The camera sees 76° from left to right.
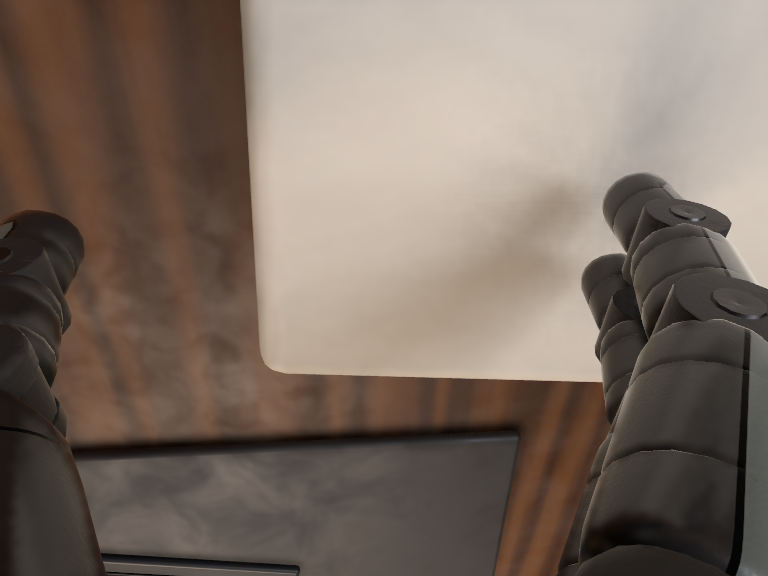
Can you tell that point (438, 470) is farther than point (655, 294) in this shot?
Yes

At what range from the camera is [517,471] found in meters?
0.411

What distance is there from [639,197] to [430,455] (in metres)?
0.305

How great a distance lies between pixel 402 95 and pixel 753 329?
96 mm

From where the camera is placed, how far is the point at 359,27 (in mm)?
121

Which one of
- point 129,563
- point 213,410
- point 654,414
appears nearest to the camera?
point 654,414

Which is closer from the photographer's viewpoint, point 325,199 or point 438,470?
point 325,199

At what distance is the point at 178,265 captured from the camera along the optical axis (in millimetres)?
296

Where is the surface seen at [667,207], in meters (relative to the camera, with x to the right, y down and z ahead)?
(0.059, -0.017, 0.103)

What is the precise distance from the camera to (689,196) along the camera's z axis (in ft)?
0.491

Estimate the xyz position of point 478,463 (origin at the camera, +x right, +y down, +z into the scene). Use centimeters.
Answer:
(7.4, 13.7, 38.5)

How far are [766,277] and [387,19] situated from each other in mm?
149

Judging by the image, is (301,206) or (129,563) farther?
(129,563)

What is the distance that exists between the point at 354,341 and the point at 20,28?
21.8 cm

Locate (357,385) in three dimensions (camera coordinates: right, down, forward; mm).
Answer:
(-19, 70, 352)

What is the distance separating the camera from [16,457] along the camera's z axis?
61 mm

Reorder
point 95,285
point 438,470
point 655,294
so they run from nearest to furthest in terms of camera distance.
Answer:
point 655,294 → point 95,285 → point 438,470

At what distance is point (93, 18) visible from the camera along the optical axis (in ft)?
0.748

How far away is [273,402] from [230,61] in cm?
22.5

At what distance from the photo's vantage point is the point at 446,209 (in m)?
0.147

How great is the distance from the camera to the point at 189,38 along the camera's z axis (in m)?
0.234

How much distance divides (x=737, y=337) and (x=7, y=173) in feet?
1.059

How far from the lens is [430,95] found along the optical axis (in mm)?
130
